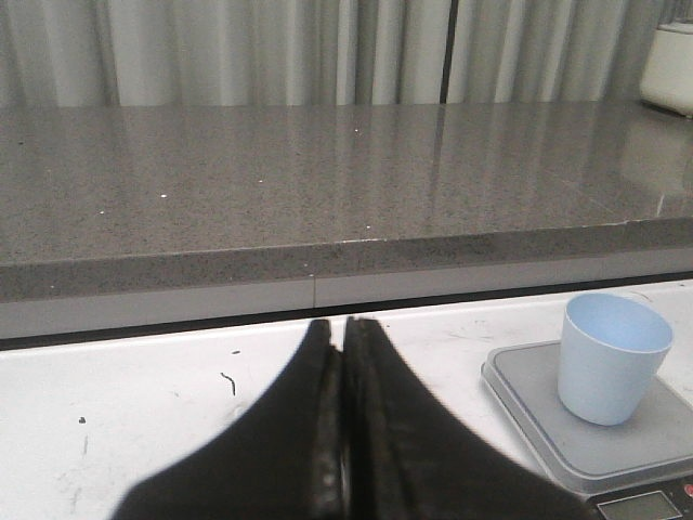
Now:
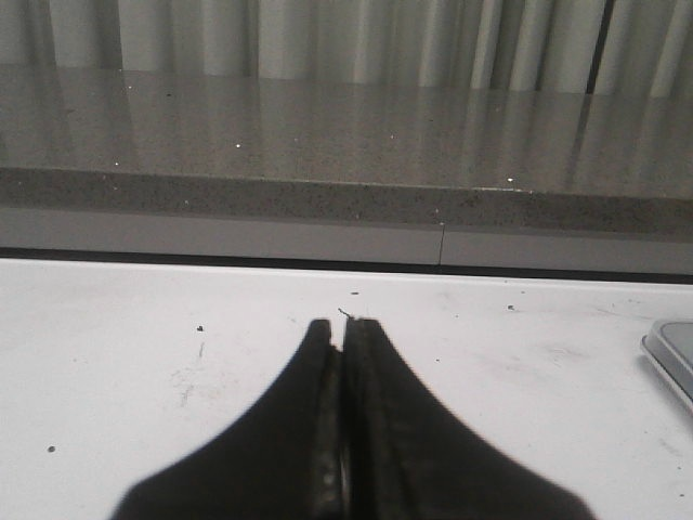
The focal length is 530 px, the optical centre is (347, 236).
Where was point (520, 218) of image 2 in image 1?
[379, 262]
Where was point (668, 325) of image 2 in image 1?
[500, 354]
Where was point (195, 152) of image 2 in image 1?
[56, 226]
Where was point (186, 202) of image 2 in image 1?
[53, 286]
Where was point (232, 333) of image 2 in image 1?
[116, 420]
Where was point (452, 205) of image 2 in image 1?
[318, 258]
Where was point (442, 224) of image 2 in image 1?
[311, 275]
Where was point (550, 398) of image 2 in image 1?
hidden
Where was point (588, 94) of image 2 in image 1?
[442, 105]
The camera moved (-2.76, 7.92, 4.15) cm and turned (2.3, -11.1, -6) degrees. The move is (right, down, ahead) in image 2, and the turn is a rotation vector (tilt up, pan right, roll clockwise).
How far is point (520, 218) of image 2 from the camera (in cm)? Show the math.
In image 1: (379, 262)
Lens distortion: small
With the camera's turn undone = (379, 262) rotated by (-2.3, 11.1, 6) degrees = (481, 293)
Parallax in y = 293 - 218 = 75 px
Pixels from centre = 293 - 236 = 57 px
Depth = (focal length * move down - pixels from centre * move ahead) / parallax = (530 * 7.92 - 57 * 4.15) / 75 = (4197.6 - 236.55) / 75 = 3961.05 / 75 = 52.8 cm
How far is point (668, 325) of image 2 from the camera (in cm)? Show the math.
In image 1: (500, 354)
Lens distortion: small
With the camera's turn undone = (500, 354) rotated by (-2.3, 11.1, 6) degrees = (606, 409)
Parallax in y = 409 - 325 = 84 px
Pixels from centre = 409 - 236 = 173 px
Depth = (focal length * move down - pixels from centre * move ahead) / parallax = (530 * 7.92 - 173 * 4.15) / 84 = (4197.6 - 717.95) / 84 = 3479.65 / 84 = 41.4 cm
